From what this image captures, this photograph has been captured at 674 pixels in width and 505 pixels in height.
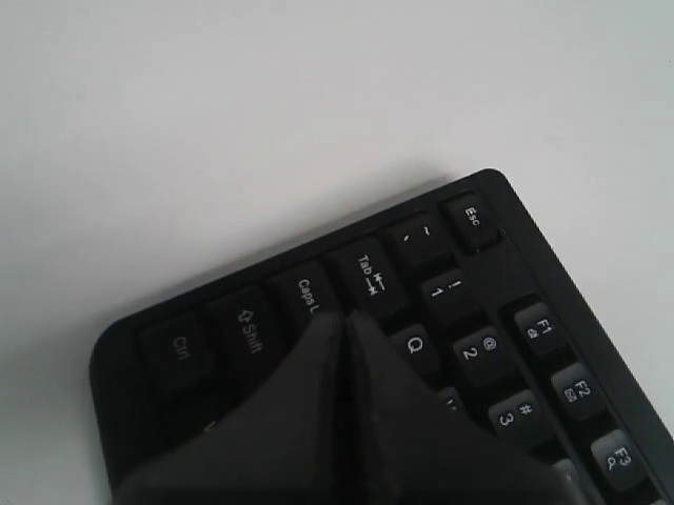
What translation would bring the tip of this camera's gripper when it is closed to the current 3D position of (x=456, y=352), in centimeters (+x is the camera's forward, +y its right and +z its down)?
(2.6, 3.2, 0.0)

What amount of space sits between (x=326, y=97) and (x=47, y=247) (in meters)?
0.110

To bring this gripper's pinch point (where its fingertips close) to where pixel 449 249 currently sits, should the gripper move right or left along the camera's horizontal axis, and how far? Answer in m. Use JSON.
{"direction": "right", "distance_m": 0.033}

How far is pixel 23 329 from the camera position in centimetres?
15.8

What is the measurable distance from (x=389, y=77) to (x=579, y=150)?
0.258 feet

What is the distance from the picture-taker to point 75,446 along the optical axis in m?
0.148

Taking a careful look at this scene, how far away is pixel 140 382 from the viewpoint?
0.141m

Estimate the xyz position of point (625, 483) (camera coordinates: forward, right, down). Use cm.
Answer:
(13.5, 7.5, 6.5)

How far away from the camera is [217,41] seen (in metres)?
0.205

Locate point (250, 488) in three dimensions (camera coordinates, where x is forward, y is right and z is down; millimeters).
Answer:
(50, -8, 25)

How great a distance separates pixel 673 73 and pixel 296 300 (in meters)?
0.189

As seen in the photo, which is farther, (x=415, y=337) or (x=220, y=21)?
(x=220, y=21)

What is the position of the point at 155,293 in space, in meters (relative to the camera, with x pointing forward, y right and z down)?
(0.166, -0.058, 0.019)

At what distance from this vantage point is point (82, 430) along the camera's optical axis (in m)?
0.149

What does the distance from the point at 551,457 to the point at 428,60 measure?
0.489 feet

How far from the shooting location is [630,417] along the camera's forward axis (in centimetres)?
14.4

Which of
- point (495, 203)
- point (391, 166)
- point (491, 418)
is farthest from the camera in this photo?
point (391, 166)

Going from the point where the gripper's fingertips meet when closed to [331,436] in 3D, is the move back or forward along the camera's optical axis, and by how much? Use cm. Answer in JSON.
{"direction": "back", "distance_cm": 5.3}

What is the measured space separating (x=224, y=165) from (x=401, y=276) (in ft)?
0.249

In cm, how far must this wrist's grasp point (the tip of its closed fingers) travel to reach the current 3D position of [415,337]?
3.4

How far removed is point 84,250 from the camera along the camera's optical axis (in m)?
0.169

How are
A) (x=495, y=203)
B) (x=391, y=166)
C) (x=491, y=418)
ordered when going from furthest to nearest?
(x=391, y=166), (x=495, y=203), (x=491, y=418)

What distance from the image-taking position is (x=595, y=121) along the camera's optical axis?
20.6 cm

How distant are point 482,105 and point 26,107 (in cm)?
16.9

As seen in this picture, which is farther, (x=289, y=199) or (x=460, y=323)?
(x=289, y=199)

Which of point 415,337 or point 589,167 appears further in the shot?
point 589,167

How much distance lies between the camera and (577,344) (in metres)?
0.151
